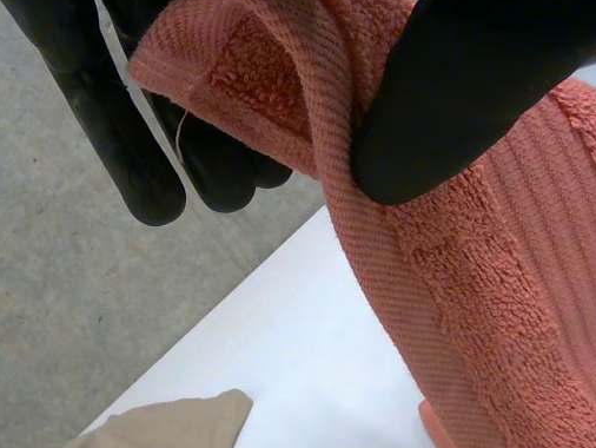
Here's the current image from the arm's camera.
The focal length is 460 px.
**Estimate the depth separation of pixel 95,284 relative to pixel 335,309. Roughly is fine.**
6 inches

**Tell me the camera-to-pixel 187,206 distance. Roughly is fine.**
27 inches

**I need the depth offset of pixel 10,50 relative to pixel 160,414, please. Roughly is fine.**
4 inches

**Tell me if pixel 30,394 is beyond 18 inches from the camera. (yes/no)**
yes

